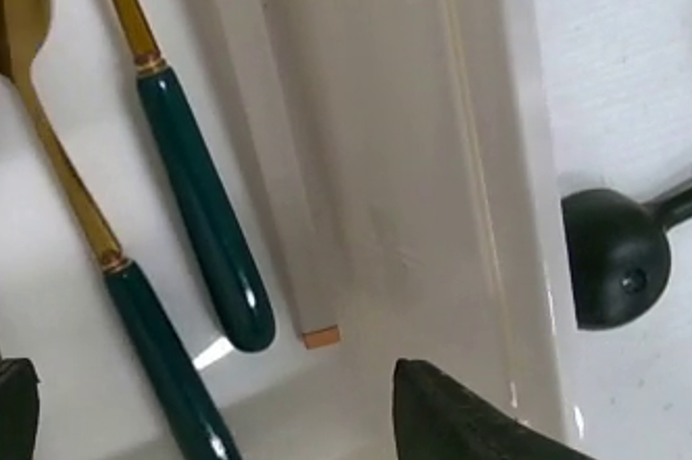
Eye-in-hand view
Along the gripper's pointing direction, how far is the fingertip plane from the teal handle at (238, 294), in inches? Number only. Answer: 2.3
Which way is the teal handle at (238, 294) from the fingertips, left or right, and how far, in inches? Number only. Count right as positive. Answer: +0.2
